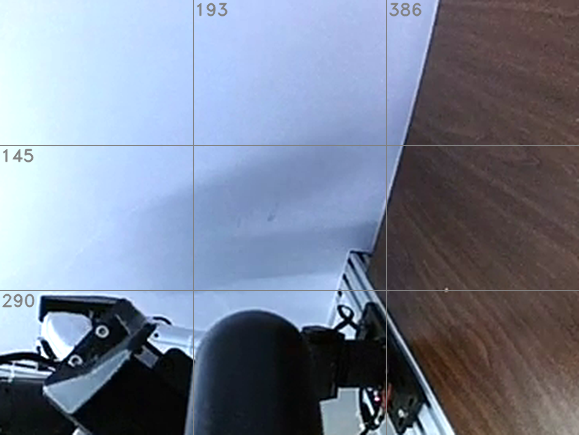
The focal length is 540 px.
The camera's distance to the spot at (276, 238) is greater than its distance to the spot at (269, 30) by 132 mm.
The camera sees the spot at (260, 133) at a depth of 718 mm.
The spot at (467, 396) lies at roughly 498 mm from the camera.
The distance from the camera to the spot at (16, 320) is 776 mm.
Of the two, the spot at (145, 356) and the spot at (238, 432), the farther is the spot at (145, 356).
